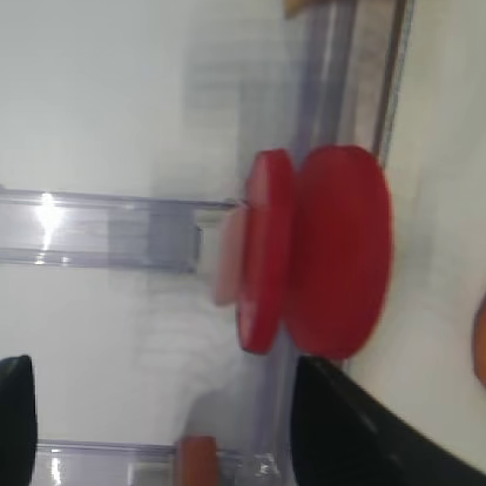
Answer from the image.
<question>How far does the hand have to reach forward to get level with the tomato slices located at x=317, y=248?</question>
<answer>Roughly 93 mm.</answer>
<question>The tomato slices located at x=317, y=248 right of the gripper? (yes/no)</question>
<answer>yes</answer>
